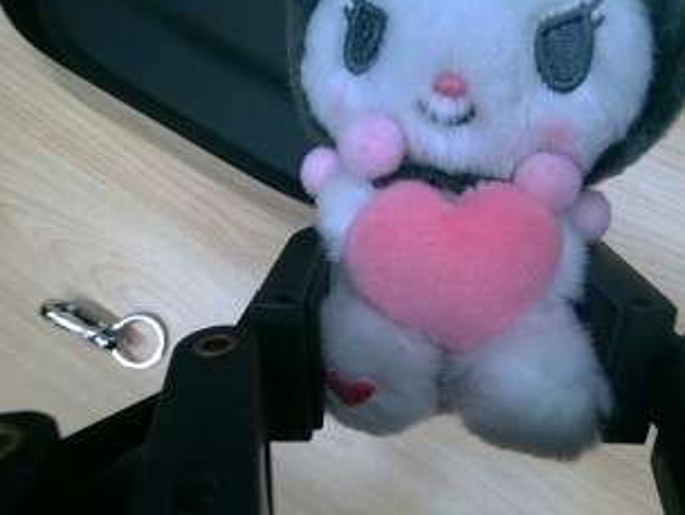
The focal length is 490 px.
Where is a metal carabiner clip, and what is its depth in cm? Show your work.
Pixel: (64, 313)
Edges: (65, 329), (165, 344)
Span in the image = √((165 − 65)² + (344 − 329)²) = 101 px
True span ≈ 5.2 cm
Depth = focal length × true span ÷ span in the image = 490 × 5.2 ÷ 101 = 25.2 cm
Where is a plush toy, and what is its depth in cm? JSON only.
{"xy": [490, 86], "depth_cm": 7.6}
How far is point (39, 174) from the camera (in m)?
0.283
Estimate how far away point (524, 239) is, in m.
0.075
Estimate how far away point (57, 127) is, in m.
0.284
